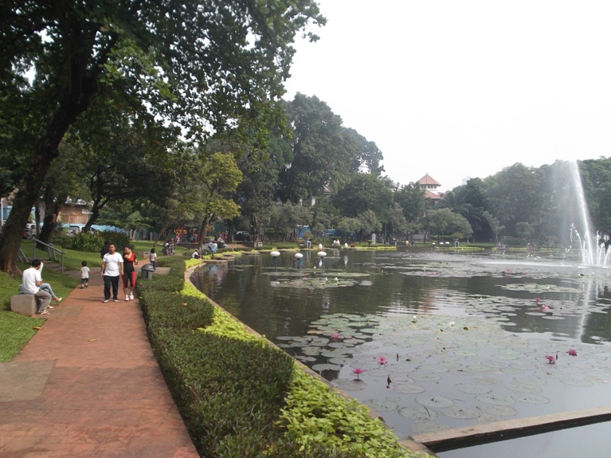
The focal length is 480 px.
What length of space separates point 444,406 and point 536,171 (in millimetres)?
75977

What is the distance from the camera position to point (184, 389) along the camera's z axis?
4679 mm

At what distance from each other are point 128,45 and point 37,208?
25.1 meters

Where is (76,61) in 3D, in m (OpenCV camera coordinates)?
(-6.22, -4.55, 13.14)

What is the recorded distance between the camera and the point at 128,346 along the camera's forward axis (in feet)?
25.3

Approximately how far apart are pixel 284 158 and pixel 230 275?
34.2 m

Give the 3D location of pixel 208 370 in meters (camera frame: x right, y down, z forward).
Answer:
(-1.02, 1.49, 5.09)

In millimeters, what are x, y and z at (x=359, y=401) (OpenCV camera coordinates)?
(680, 2161, 6097)

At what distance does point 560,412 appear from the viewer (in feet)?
19.3

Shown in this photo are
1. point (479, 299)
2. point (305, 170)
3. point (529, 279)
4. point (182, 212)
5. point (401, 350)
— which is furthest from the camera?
point (305, 170)

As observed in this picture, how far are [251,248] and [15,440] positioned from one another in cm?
4495

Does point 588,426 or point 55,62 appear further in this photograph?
point 55,62

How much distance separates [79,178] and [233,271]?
9.53m

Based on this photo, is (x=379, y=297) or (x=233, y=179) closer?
(x=379, y=297)

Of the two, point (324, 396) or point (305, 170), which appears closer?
point (324, 396)

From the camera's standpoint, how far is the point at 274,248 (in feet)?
157

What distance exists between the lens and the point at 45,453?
3.91m

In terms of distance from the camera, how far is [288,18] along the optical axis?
12.5 meters

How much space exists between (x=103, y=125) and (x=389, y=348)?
1183cm

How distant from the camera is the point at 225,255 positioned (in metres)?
37.0

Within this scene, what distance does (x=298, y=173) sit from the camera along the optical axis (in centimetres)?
5738

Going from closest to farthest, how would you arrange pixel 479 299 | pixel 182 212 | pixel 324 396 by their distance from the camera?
pixel 324 396 < pixel 479 299 < pixel 182 212

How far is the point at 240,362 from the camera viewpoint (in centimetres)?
535
